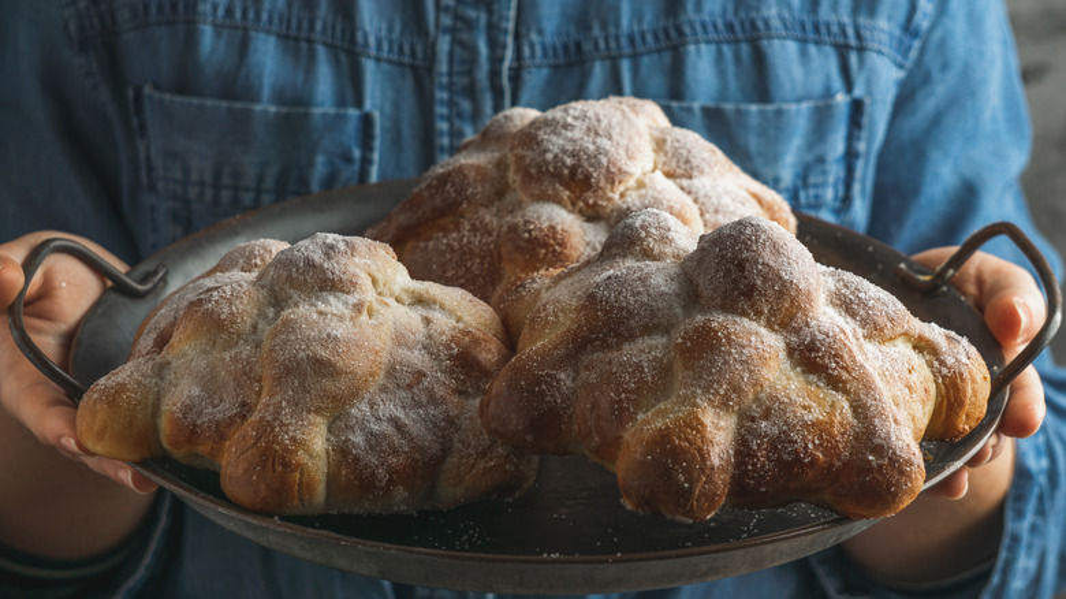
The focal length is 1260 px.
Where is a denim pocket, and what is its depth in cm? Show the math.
Pixel: (242, 156)
Opposite edges: (141, 164), (376, 142)
Size in pixels = √((376 - 141)² + (164 - 142)²) = 236 px
Physical size ≈ 12.8 cm
Depth = focal length · physical size / size in pixels = 1260 · 12.8 / 236 = 68.3 cm
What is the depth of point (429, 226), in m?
0.51
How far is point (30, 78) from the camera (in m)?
0.69
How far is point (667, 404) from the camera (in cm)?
39.4
